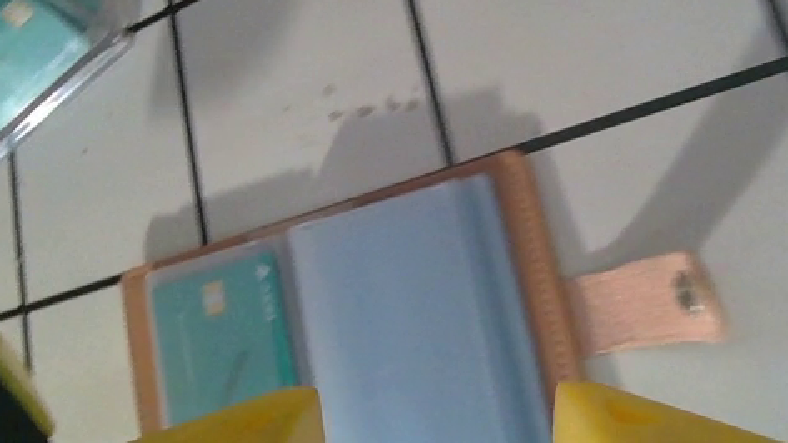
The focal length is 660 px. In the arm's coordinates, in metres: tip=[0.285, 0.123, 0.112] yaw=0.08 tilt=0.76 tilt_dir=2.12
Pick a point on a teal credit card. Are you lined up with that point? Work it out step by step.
Teal credit card: pixel (224, 328)
Spot straight below the gripper: (577, 364)
Gap right in the image ~ -0.119 m
Gap up in the image ~ 0.011 m
Image right, in the arm's axes = (cos(yaw), sin(yaw)) = (cos(0.08), sin(0.08)) = (0.997, 0.080)
Image up, in the arm's axes = (-sin(yaw), cos(yaw)) = (-0.080, 0.997)
Move = gap right * image right + gap up * image up = -0.119 * (0.997, 0.080) + 0.011 * (-0.080, 0.997) = (-0.120, 0.001) m
Target = tip + move = (0.285, 0.123) + (-0.120, 0.001) = (0.165, 0.124) m
Distance to move = sqrt((-0.120)**2 + 0.001**2) = 0.120 m
Lined up (within 0.02 m)? 0.120 >= 0.02, so no
